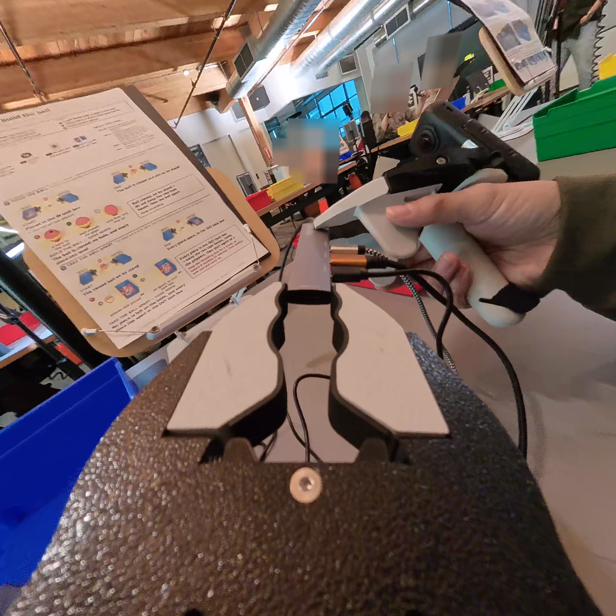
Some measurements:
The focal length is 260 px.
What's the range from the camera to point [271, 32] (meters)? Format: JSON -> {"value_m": 3.912}
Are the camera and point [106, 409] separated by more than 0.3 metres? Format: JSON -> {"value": true}
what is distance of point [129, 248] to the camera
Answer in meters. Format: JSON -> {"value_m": 0.411}
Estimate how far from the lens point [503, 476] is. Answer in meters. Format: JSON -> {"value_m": 0.054}
